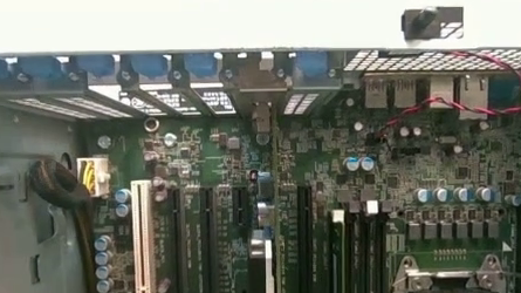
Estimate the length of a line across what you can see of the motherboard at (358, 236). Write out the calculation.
Actual size ≈ 27.4 cm
Edge pixels: (95, 240), (517, 235)
Apparent size = √((517 − 95)² + (240 − 235)²) = 422 px
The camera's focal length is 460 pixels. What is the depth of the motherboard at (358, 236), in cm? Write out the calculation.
Depth = focal length × actual size ÷ apparent size = 460 × 27.4 ÷ 422 = 29.9 cm
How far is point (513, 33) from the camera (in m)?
0.144
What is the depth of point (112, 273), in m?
0.298
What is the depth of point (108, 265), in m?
0.295
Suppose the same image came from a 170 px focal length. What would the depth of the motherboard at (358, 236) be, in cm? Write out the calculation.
Depth = focal length × actual size ÷ apparent size = 170 × 27.4 ÷ 422 = 11.0 cm
